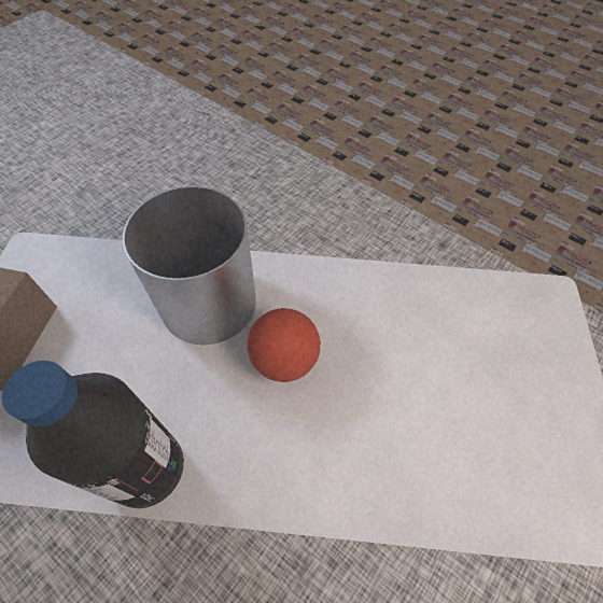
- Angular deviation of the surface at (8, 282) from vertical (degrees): 90
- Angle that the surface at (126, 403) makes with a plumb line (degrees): 27
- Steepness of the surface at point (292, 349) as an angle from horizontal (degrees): 36
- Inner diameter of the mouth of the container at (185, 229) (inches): 4
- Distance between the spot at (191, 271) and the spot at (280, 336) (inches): 6
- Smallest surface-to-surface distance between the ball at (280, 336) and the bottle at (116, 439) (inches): 3
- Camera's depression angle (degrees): 58
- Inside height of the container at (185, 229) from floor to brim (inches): 4
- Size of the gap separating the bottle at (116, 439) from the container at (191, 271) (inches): 3
